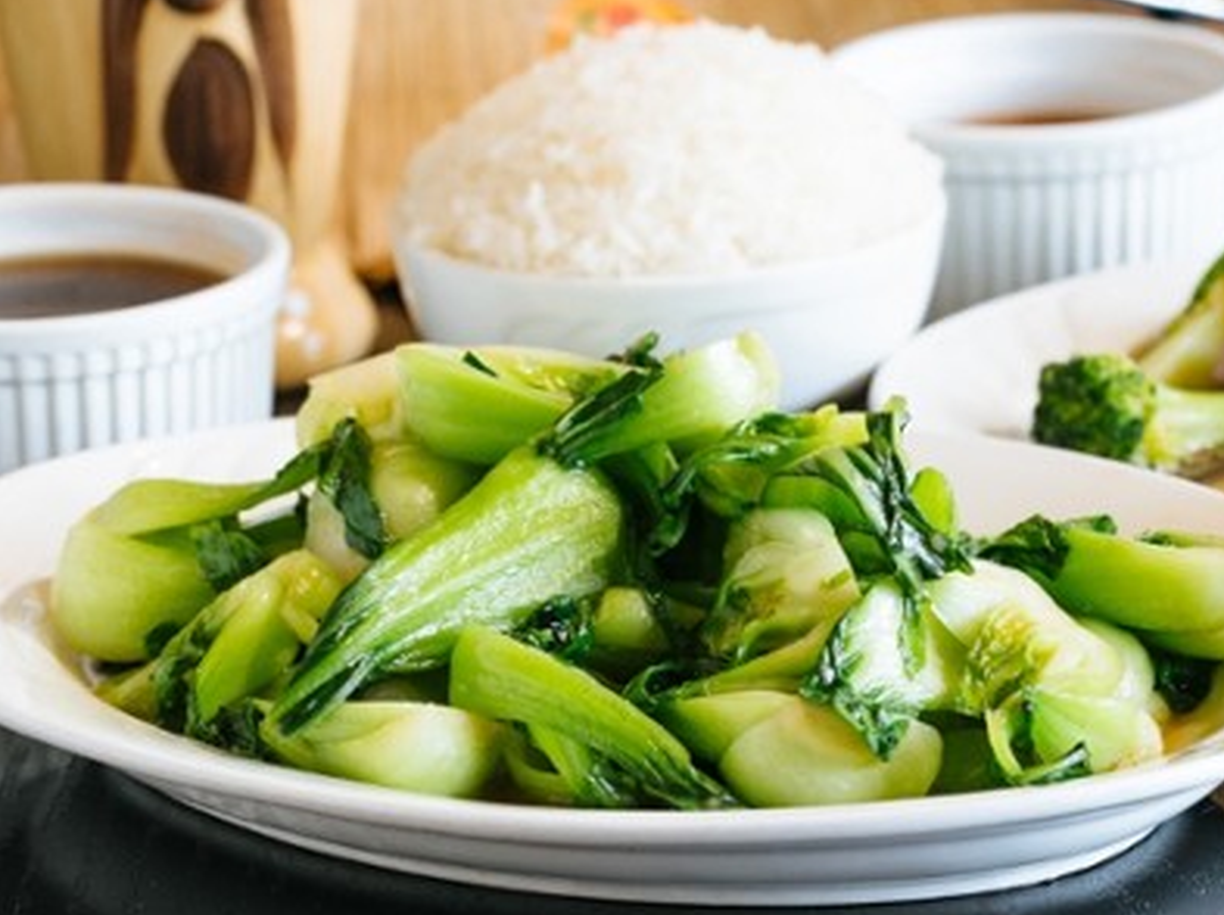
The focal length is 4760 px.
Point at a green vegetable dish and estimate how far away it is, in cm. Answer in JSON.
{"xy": [640, 599], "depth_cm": 76.6}
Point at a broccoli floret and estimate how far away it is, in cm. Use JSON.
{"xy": [1150, 418], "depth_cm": 90.9}
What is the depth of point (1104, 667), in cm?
76.0
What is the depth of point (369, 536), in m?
0.776
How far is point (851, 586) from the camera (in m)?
0.752
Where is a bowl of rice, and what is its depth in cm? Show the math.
Position in the image: (674, 210)
Edge pixels: (400, 197), (942, 216)
Size in pixels = √((942 - 400)² + (216 - 197)²) = 542 px
Real size ≈ 10.8 cm
Distance = focal length × real size / size in pixels = 4760 × 10.8 / 542 = 94.8 cm
